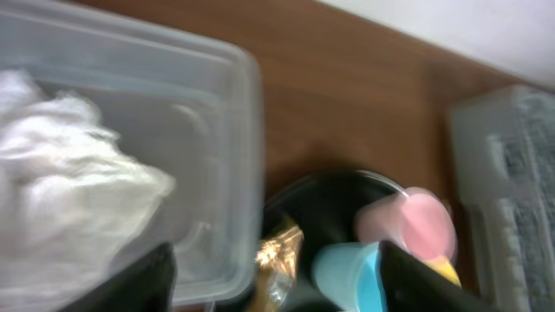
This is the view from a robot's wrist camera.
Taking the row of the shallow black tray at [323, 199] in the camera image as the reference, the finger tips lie below it.
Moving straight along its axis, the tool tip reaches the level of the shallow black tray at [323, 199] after 22.0 cm.
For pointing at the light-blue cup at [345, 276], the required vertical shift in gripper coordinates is down.
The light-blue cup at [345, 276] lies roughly 19.4 cm from the fingertips.
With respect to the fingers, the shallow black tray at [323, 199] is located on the right.
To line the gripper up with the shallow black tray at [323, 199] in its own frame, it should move 5.5 cm right and 13.0 cm down.
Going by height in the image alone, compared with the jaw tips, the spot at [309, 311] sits lower.
